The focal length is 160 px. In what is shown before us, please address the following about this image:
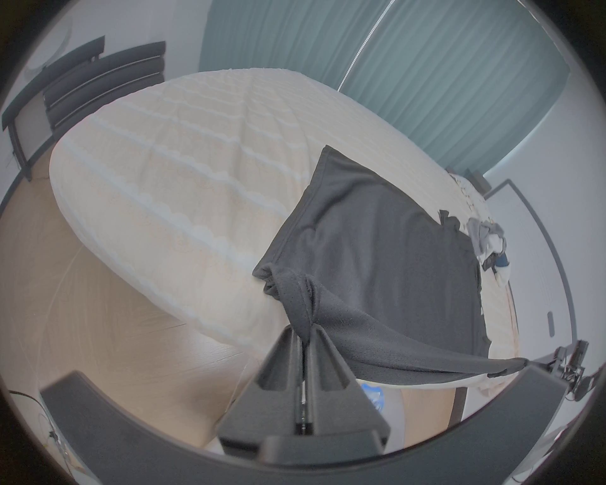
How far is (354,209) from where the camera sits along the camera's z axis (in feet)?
0.80

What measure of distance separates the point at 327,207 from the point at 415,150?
103.5 centimetres

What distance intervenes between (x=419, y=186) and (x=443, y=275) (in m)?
0.34

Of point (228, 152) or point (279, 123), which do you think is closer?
point (228, 152)

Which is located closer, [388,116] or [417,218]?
[417,218]

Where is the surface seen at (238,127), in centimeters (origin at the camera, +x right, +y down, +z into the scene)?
(-11.2, -20.5, 24.4)

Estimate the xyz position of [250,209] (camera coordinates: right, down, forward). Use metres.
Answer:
(-0.059, -0.039, 0.183)

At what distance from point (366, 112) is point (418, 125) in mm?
804

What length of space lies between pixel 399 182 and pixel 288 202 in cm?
35.5

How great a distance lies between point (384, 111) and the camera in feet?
3.70

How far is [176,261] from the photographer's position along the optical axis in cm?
13.1

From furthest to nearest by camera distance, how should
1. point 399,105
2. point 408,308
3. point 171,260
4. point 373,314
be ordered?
1. point 399,105
2. point 408,308
3. point 373,314
4. point 171,260

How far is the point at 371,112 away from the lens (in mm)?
862

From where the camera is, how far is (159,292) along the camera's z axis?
0.12 meters

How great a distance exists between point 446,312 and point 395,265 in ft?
0.48

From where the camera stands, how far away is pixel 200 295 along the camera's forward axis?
13.2 cm

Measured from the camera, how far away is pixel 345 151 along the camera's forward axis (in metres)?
0.35

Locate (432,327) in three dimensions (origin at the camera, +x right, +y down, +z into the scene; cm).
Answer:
(20.2, 13.0, 19.4)

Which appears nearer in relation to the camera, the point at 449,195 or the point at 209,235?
the point at 209,235

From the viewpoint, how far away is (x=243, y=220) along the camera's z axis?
6.78 inches

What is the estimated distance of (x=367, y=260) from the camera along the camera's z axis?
208mm

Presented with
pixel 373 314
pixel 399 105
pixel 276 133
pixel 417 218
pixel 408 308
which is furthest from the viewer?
pixel 399 105

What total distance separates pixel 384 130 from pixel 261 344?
981mm
